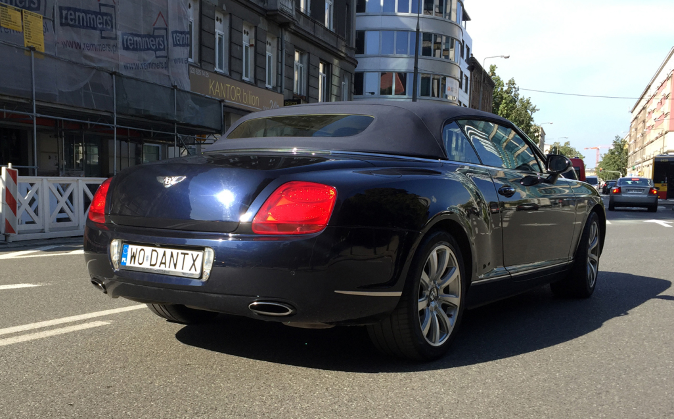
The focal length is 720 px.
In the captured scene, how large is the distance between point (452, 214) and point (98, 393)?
1.99 meters

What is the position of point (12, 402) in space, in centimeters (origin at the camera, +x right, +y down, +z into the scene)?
(-134, 80, 294)

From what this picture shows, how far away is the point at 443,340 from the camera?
3906 millimetres

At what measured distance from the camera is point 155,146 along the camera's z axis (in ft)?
71.7

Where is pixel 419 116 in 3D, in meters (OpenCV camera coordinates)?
(0.50, -0.57, 4.39)

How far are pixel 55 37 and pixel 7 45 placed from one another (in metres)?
2.53

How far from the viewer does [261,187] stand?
334 centimetres

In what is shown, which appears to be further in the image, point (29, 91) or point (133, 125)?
point (133, 125)

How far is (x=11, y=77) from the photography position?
12761mm

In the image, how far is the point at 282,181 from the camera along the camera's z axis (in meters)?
3.34

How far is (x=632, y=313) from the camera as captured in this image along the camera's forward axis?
5439mm

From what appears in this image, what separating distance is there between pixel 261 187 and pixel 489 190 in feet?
5.51

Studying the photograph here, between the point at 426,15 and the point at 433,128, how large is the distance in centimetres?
4685

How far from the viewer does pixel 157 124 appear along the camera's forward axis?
60.9 ft

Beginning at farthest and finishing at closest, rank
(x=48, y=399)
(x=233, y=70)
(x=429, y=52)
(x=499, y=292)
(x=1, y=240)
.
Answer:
(x=429, y=52) > (x=233, y=70) > (x=1, y=240) > (x=499, y=292) > (x=48, y=399)

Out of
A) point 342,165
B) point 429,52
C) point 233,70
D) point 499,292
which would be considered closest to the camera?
point 342,165

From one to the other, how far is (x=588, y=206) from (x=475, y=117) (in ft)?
5.63

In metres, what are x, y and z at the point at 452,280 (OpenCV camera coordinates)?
(0.63, 0.39, 3.97)

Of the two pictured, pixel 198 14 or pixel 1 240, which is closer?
pixel 1 240

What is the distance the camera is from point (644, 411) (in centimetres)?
313

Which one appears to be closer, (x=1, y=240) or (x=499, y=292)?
(x=499, y=292)

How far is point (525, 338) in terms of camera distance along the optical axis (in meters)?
4.45

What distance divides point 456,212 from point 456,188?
0.54 feet
